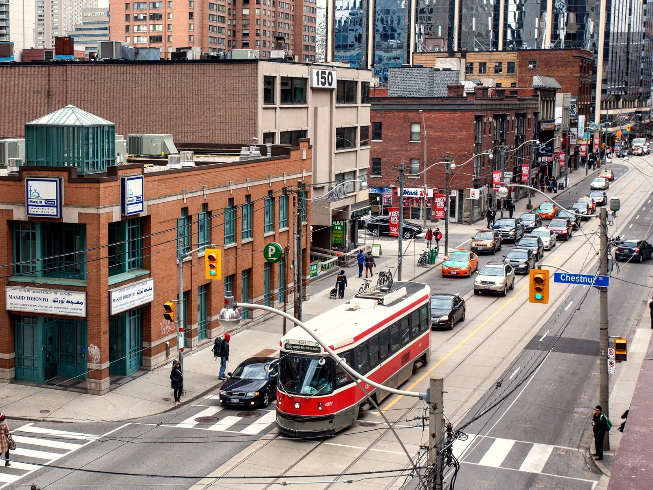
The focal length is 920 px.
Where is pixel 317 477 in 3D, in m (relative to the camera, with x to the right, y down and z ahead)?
(-0.25, 6.27, 24.80)

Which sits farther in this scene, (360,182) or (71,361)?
(360,182)

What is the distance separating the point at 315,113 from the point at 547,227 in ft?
75.3

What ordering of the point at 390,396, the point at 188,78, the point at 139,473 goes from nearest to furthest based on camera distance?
1. the point at 139,473
2. the point at 390,396
3. the point at 188,78

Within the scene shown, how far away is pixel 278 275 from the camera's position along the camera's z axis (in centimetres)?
4797

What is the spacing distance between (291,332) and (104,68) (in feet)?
105

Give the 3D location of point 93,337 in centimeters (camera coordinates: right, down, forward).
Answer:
(-834, 332, 3257)

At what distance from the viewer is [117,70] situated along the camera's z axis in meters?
53.9

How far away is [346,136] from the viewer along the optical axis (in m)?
64.7

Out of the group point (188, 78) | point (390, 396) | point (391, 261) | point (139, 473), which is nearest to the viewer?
point (139, 473)

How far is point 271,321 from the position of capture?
45.7 m

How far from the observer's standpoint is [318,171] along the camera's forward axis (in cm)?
6024

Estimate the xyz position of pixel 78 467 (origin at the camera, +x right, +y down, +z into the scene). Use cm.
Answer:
(-691, 620, 2537)

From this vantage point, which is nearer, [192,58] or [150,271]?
[150,271]

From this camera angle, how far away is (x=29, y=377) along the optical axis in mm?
33756

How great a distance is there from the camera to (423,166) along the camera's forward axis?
78906mm

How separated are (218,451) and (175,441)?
1.68 m

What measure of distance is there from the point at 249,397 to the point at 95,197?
29.0 feet

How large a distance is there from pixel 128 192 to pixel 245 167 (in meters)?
10.4

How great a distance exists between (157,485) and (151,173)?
1424 cm

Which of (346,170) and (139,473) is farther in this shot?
(346,170)

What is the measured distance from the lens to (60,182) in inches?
1254

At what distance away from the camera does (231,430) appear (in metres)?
29.2
